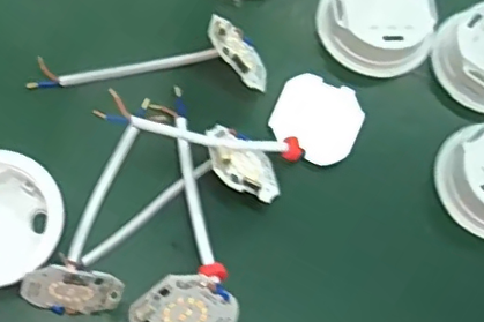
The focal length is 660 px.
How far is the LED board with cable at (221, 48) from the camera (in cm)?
37.9
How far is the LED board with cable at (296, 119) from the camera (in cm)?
35.8
